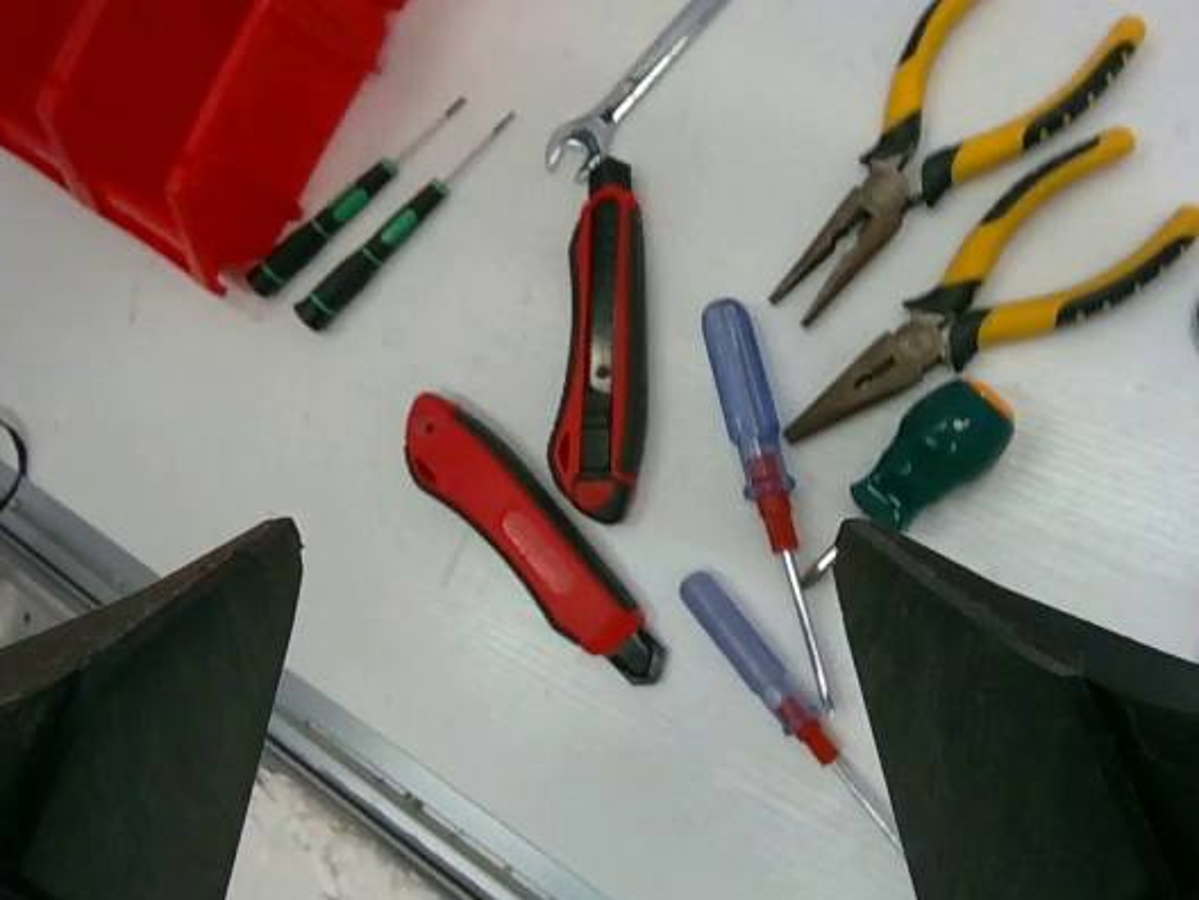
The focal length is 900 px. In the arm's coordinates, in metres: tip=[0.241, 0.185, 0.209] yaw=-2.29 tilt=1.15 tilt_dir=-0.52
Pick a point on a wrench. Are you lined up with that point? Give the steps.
Wrench: at (666, 46)
Where the gripper would land if lowered straight down: (796, 601)
Offset right in the picture ≈ -0.038 m
Offset up in the picture ≈ 0.250 m
Picture right, in the arm's axes = (cos(yaw), sin(yaw)) = (cos(-2.29), sin(-2.29)) = (-0.659, -0.752)
Picture up, in the arm's axes = (-sin(yaw), cos(yaw)) = (0.752, -0.659)
Move = offset right * picture right + offset up * picture up = -0.038 * (-0.659, -0.752) + 0.250 * (0.752, -0.659) = (0.213, -0.136) m
Target = tip + move = (0.241, 0.185) + (0.213, -0.136) = (0.454, 0.049) m
Distance to move = sqrt(0.213^2 + (-0.136)^2) = 0.253 m
Lined up (within 0.02 m)? 0.253 >= 0.02, so no
